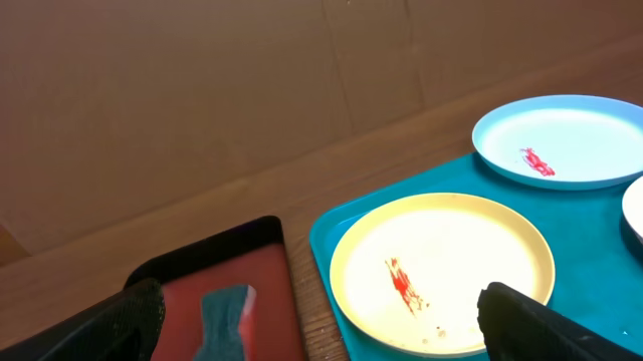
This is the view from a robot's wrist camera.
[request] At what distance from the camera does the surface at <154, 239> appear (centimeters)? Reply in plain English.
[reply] It's roughly 52.1cm from the lens.
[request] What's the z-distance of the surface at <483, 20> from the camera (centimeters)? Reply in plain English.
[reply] About 60.2cm.
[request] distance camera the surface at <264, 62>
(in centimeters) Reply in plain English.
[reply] I'd estimate 55.7cm.
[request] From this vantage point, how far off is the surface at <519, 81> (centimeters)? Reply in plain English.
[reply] The surface at <519, 81> sits about 62.3cm away.
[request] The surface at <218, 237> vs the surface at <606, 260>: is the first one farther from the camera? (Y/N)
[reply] Y
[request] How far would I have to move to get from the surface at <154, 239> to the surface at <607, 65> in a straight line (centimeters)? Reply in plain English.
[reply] approx 82.9cm
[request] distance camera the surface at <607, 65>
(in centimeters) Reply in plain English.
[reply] That's 56.9cm.
